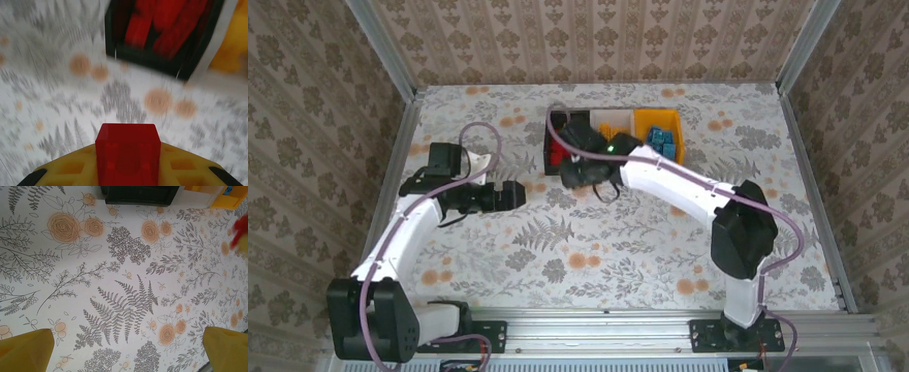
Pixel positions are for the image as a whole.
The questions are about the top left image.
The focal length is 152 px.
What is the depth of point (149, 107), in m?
0.236
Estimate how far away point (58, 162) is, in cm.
6.8
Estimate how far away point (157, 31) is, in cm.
23.3
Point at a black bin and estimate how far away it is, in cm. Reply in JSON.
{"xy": [151, 63], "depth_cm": 20.1}
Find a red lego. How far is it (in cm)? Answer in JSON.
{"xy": [127, 149], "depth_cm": 7.0}
